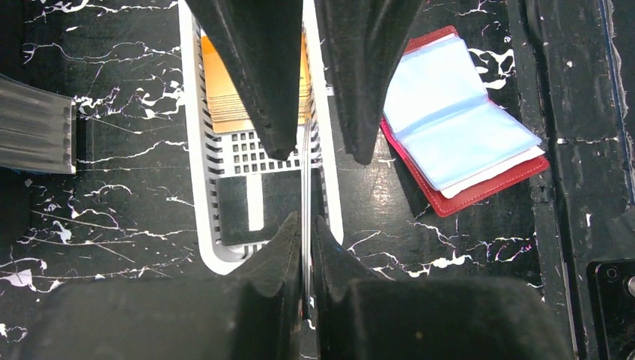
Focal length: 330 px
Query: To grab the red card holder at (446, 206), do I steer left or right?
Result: Right.
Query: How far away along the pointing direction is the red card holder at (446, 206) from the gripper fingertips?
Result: 2.7 inches.
